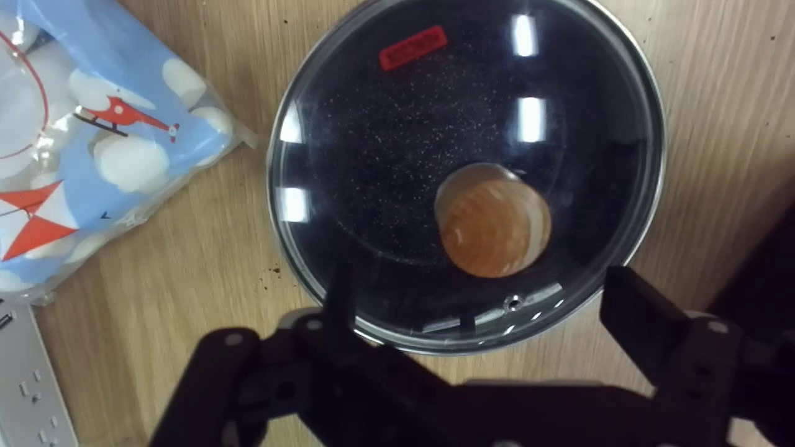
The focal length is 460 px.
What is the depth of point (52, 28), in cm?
18.2
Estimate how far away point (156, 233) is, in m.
0.28
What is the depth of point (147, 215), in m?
0.25
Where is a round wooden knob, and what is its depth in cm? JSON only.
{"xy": [494, 227], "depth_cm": 14.0}
